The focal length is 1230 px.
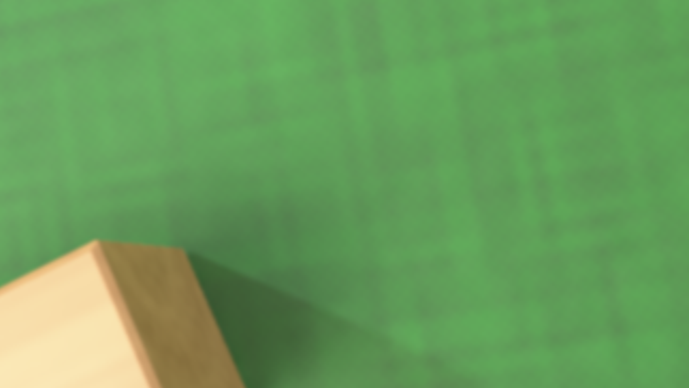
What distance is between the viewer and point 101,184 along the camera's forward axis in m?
0.20

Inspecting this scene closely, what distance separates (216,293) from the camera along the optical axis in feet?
0.65

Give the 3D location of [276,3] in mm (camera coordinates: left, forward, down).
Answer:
(11, 201, -31)

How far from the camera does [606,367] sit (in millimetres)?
188

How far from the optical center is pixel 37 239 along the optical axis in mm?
204

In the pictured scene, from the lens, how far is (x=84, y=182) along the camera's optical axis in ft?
0.67

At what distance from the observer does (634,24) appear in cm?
19.1

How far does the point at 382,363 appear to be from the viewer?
0.19 meters

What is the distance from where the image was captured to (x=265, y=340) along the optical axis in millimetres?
197

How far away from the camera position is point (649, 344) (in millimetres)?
188
